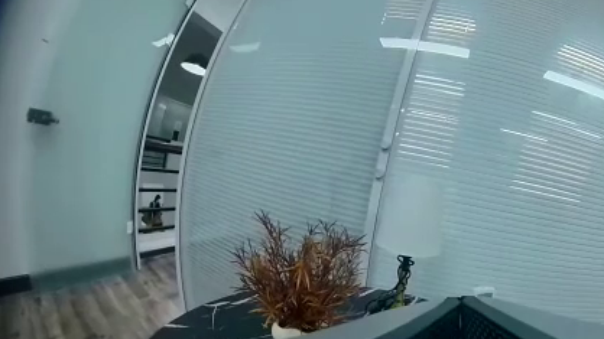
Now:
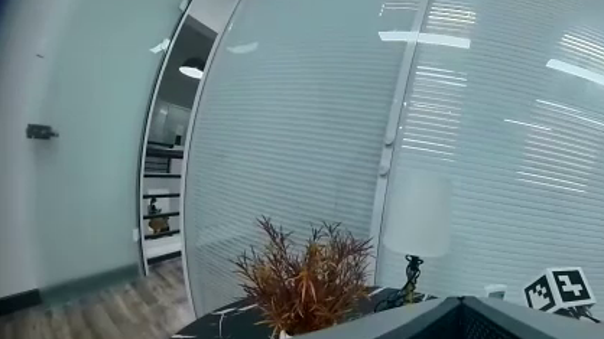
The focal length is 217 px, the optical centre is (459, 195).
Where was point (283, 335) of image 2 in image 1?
[276, 326]
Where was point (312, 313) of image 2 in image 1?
[305, 304]
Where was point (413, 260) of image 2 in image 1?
[405, 261]
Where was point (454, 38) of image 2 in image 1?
[453, 47]
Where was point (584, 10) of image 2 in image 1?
[581, 25]
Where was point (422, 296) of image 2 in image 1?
[413, 298]
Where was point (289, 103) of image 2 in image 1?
[290, 104]
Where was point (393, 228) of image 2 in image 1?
[386, 230]
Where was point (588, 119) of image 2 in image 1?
[581, 130]
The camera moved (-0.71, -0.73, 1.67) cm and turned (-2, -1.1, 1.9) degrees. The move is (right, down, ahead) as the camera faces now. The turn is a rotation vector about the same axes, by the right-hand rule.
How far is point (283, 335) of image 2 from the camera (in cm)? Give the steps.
Same point in image 1: (276, 326)
Lens distortion: too large to triangulate
Depth ≈ 25.2 cm
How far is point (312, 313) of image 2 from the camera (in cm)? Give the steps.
Same point in image 1: (305, 304)
Lens distortion: too large to triangulate
Depth ≈ 25.4 cm
